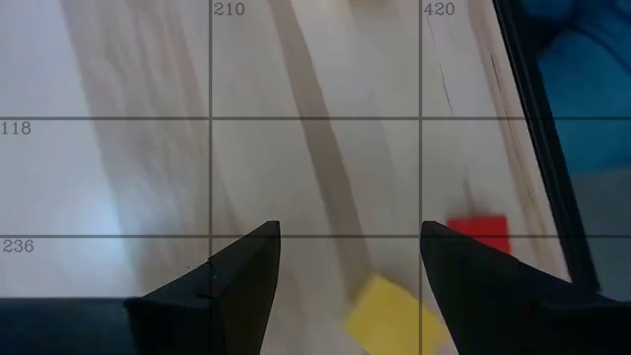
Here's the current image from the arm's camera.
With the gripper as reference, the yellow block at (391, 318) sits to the right.
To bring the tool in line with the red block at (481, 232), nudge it right.
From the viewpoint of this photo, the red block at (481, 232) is 172 mm away.
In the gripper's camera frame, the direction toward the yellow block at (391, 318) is down.
